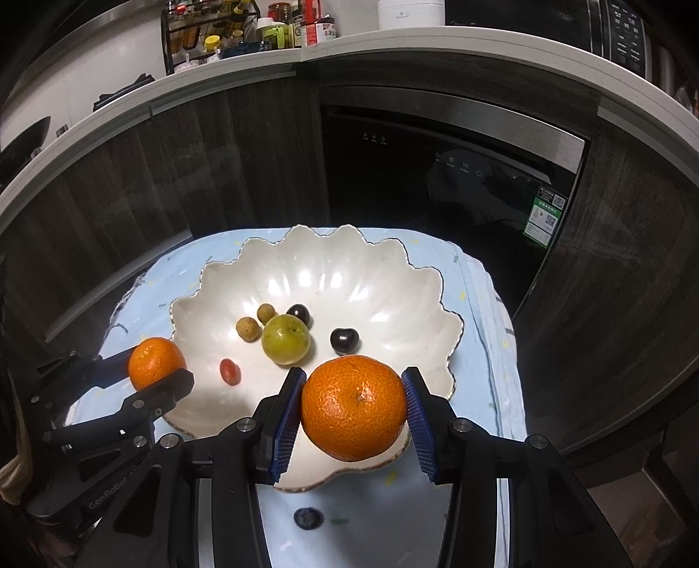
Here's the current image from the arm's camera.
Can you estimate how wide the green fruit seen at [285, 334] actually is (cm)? 4.6 cm
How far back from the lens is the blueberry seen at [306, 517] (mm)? About 160 mm.
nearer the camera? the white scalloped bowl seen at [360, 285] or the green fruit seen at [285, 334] Pretty sure it's the green fruit.
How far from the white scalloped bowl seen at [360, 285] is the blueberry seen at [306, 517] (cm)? 24.6 cm
